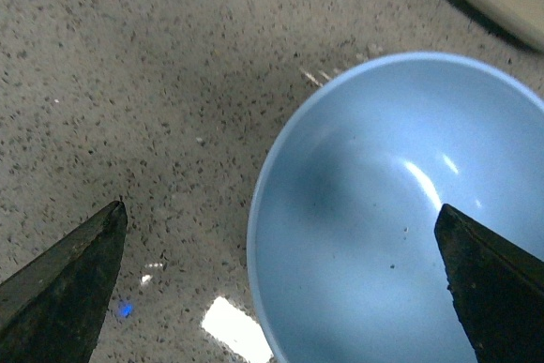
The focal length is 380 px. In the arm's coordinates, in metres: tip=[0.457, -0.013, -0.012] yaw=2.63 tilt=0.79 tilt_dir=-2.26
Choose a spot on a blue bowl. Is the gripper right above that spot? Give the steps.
Blue bowl: at (411, 133)
Going straight down, the gripper lands at: (235, 227)
Error right in the picture ≈ 0.076 m
Error up in the picture ≈ 0.043 m
Picture right, in the arm's axes = (cos(yaw), sin(yaw)) = (cos(2.63), sin(2.63)) = (-0.872, 0.490)
Picture up, in the arm's axes = (-sin(yaw), cos(yaw)) = (-0.490, -0.872)
Move = error right * picture right + error up * picture up = 0.076 * (-0.872, 0.490) + 0.043 * (-0.490, -0.872) = (-0.087, 0.000) m
New position = tip + move = (0.457, -0.013) + (-0.087, 0.000) = (0.370, -0.013) m
Length of the move = sqrt((-0.087)^2 + 0.000^2) = 0.087 m
Lined up (within 0.02 m)? 0.087 >= 0.02, so no
